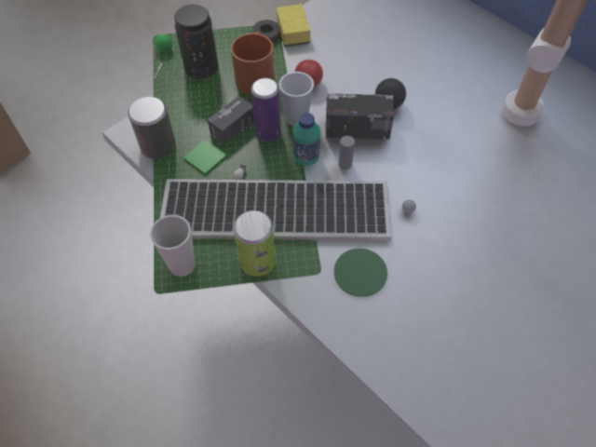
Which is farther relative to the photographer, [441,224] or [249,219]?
[441,224]

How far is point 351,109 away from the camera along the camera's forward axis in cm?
120.2

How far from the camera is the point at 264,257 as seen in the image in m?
1.023

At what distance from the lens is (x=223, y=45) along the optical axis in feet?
4.614

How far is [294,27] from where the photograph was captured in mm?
1379

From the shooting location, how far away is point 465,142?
1242 mm

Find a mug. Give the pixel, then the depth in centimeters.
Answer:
(251, 52), 132.8 centimeters

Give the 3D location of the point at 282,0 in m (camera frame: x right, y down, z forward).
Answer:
(-0.066, -0.958, 2.576)

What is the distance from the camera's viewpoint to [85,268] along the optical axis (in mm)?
1882

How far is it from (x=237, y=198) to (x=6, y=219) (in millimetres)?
1193

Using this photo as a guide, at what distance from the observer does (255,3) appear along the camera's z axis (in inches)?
101.08

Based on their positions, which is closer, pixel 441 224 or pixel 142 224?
pixel 441 224

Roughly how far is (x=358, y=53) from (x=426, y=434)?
856 millimetres

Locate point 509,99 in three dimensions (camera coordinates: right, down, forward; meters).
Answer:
(0.445, -0.261, 1.258)

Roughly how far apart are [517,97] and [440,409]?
2.183ft

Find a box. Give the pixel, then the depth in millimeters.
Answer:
(358, 115), 1192 millimeters

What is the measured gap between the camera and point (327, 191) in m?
1.157

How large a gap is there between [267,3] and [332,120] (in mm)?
1560

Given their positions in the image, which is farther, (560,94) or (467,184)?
(560,94)
